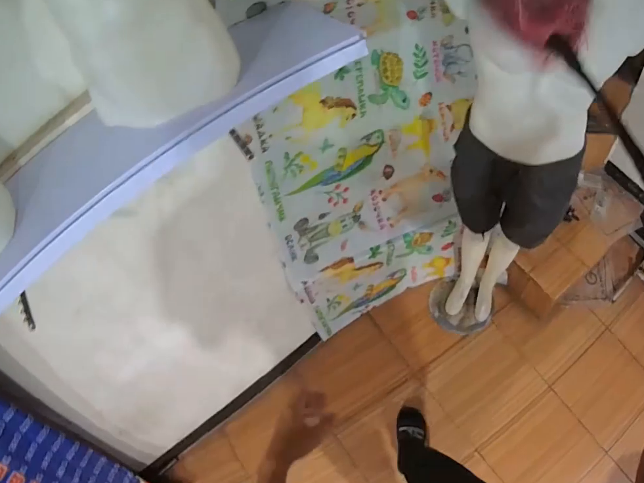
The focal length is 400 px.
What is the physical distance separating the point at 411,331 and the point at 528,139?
1.088 m

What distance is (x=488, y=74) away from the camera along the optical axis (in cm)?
62.7

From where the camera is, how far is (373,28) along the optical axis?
1007 millimetres

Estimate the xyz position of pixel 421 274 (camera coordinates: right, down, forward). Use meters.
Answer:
(0.409, 0.140, 1.634)

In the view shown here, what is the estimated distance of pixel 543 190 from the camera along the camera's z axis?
885 millimetres

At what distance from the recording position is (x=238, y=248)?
1.187 meters

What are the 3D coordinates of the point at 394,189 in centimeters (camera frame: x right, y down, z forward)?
(24.9, -17.9, 137.2)

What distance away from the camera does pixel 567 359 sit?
1376mm

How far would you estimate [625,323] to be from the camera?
4.554ft

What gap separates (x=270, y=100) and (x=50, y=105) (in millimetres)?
505

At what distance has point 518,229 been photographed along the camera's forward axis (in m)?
1.085

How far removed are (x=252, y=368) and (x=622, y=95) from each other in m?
1.928

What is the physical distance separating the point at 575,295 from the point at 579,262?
7.99 inches

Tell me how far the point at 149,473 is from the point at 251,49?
4.759ft

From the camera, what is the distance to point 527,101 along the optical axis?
612mm

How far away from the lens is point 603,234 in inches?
55.97

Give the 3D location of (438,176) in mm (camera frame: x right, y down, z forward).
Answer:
(419, -234, 1406)

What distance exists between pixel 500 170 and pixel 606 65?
364 millimetres
